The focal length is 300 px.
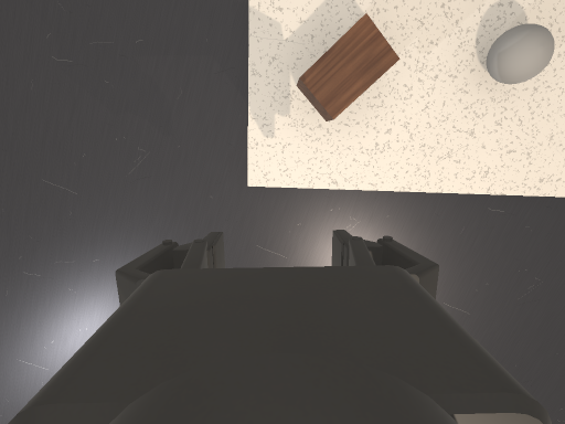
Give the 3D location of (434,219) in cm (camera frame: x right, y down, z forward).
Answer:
(14.1, 0.7, 27.7)

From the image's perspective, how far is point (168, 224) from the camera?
0.900 feet

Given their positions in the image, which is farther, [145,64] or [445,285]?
[445,285]

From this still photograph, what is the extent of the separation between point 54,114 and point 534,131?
0.407 metres

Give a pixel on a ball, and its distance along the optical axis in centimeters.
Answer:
(520, 53), 20.7 centimeters

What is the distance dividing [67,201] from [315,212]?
22.3 cm

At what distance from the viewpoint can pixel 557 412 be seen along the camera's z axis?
337 millimetres

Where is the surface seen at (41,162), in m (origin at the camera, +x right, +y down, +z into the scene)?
(-0.209, -0.043, 0.258)

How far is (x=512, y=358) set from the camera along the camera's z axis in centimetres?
31.8

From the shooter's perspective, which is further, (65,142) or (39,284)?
(39,284)

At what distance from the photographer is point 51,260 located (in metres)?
0.281

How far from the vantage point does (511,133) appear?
25.6cm

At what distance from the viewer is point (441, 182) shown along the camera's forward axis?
0.266 meters

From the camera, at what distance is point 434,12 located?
0.760 feet

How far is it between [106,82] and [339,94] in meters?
0.188

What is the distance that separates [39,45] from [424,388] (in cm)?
32.7

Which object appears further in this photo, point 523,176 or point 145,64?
point 523,176

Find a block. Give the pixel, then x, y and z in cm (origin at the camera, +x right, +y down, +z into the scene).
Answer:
(348, 69), at (4.6, -10.0, 20.8)

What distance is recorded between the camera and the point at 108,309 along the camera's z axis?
29.5 cm
